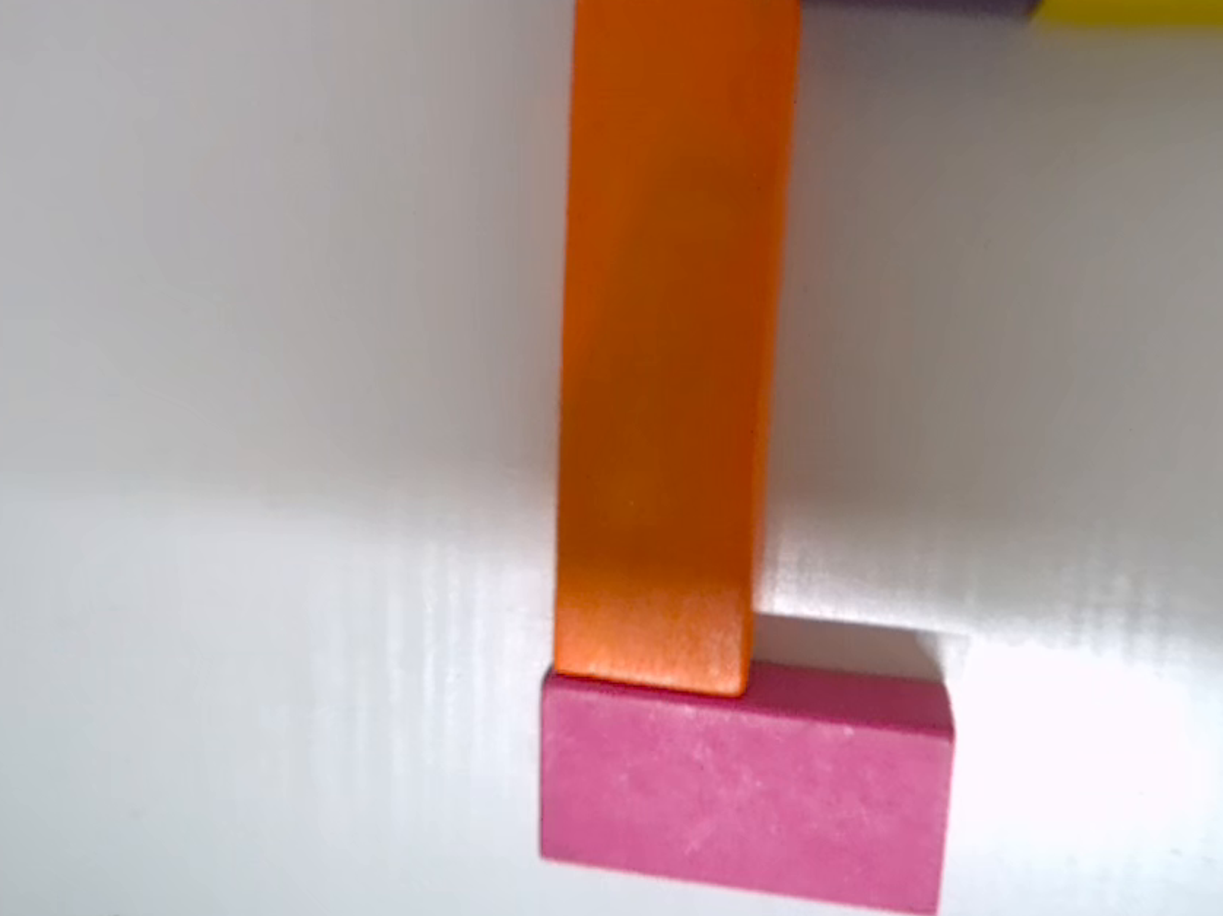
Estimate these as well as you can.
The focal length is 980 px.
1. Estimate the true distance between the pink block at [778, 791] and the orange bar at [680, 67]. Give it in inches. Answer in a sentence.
The 3D distance between the pink block at [778, 791] and the orange bar at [680, 67] comes to 3.7 in.
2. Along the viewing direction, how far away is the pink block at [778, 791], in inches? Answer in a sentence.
In this image, the depth of the pink block at [778, 791] is roughly 5.5 in.
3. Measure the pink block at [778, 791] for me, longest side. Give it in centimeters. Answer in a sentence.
Measured along its longest side, the pink block at [778, 791] is about 5.8 cm.
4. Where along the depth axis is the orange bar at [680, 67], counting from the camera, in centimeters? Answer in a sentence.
In this image, the depth of the orange bar at [680, 67] is roughly 12.3 cm.
